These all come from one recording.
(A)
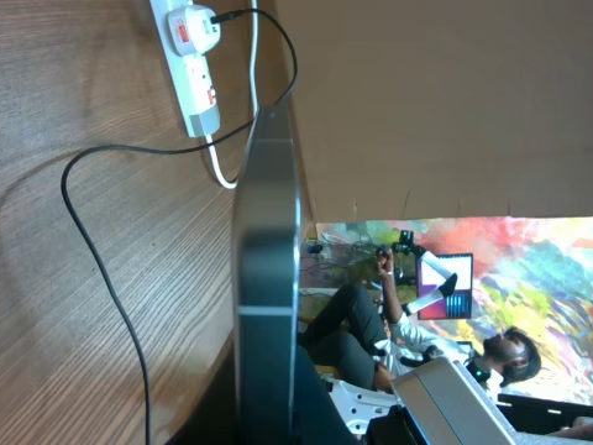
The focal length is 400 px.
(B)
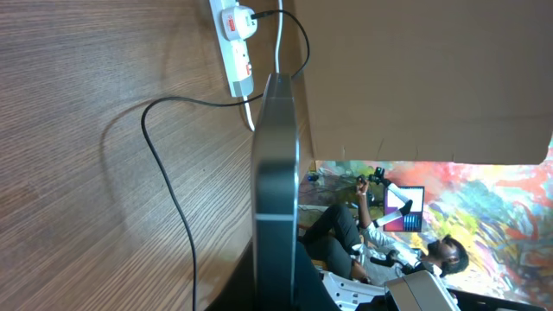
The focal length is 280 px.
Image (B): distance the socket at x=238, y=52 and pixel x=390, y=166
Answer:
Straight-line distance, the socket at x=238, y=52 to pixel x=390, y=166: 2307 millimeters.
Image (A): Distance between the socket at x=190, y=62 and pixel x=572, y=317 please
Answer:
The direct distance between the socket at x=190, y=62 and pixel x=572, y=317 works out to 2867 millimeters.
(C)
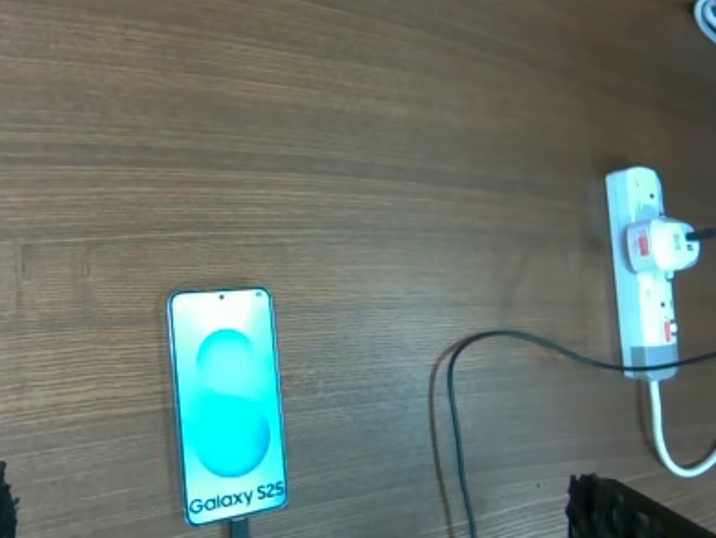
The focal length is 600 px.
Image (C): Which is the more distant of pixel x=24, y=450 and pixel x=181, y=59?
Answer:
Between pixel x=24, y=450 and pixel x=181, y=59, the object deeper in the scene is pixel x=181, y=59.
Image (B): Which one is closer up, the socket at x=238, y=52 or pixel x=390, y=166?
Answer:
Between the socket at x=238, y=52 and pixel x=390, y=166, the one that comes first in depth is the socket at x=238, y=52.
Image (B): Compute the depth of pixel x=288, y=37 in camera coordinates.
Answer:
In camera coordinates, pixel x=288, y=37 has a depth of 770 millimeters.
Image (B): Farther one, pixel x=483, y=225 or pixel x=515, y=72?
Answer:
Given pixel x=483, y=225 and pixel x=515, y=72, the farther one from the lens is pixel x=483, y=225.
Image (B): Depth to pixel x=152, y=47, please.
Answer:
Pixel x=152, y=47 appears at a camera distance of 357 millimeters.
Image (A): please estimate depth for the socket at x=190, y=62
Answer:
The estimated depth of the socket at x=190, y=62 from the camera is 475 millimeters.
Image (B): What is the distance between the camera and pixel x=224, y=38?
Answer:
The camera depth at pixel x=224, y=38 is 476 millimeters.
